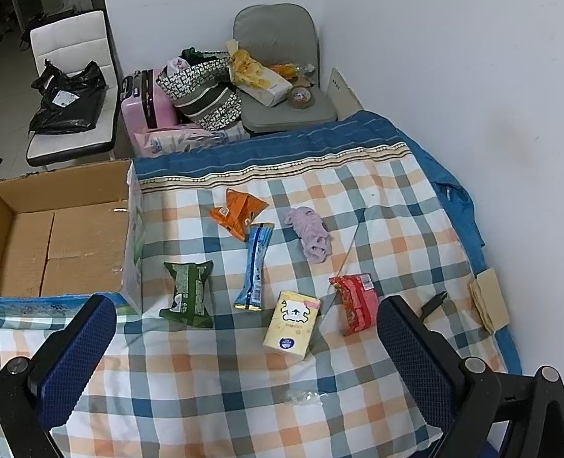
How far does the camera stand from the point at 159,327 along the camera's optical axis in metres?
0.44

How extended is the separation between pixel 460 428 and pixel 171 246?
529mm

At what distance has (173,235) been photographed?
53.8 centimetres

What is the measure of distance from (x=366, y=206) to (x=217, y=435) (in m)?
0.48

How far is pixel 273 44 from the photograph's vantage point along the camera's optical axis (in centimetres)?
121.9

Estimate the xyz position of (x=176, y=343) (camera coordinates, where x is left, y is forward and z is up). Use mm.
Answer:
(156, 436, -177)

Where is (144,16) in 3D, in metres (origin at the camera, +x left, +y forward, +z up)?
(0.572, 1.020, 0.914)

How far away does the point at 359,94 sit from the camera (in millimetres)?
1076

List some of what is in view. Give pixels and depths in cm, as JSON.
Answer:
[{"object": "quilt", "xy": [197, 410], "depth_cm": 39.1}]

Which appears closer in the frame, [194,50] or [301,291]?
[301,291]

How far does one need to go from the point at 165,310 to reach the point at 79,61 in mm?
1293

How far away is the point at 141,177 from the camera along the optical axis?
0.60 metres

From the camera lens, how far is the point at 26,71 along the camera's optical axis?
2000 mm

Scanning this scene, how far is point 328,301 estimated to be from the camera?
0.51 metres

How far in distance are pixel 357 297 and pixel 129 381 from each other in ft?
1.26

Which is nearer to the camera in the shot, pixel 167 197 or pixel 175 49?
pixel 167 197

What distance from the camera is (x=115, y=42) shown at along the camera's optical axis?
1083mm

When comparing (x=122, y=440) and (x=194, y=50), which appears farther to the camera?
(x=194, y=50)
